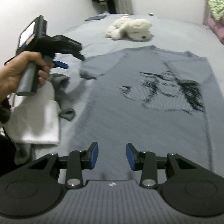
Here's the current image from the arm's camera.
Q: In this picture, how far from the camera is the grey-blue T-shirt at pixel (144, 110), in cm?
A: 26.8 centimetres.
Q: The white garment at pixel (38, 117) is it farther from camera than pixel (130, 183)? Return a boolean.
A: True
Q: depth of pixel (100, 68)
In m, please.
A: 0.413 metres.
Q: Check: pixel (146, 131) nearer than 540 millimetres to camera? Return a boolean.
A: True
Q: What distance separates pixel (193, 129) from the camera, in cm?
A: 21.4 centimetres.
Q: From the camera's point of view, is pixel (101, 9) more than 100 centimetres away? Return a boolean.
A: True
